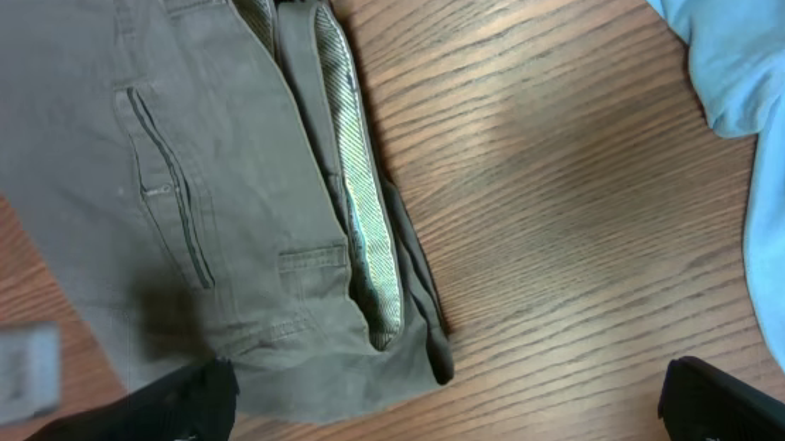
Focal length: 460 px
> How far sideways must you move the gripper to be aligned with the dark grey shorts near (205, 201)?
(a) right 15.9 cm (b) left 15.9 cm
(b)
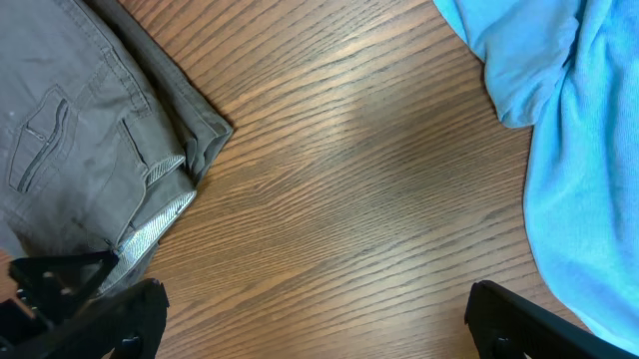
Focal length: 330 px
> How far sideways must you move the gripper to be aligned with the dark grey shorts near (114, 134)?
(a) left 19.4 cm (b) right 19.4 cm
(a)
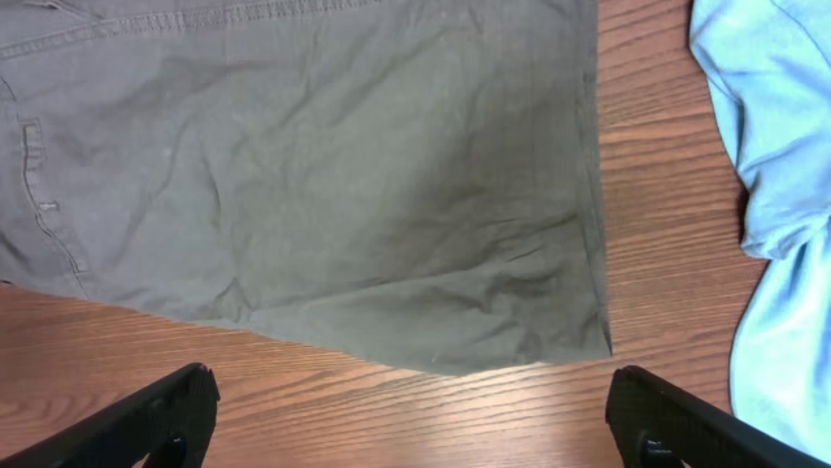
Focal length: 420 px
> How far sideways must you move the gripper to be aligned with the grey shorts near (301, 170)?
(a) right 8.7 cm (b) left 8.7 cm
(b)
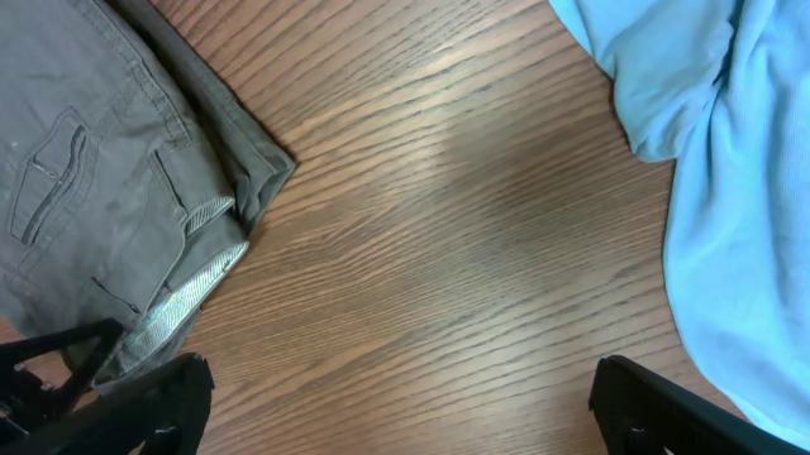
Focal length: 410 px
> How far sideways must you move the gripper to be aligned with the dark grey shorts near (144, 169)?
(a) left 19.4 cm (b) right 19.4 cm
(a)
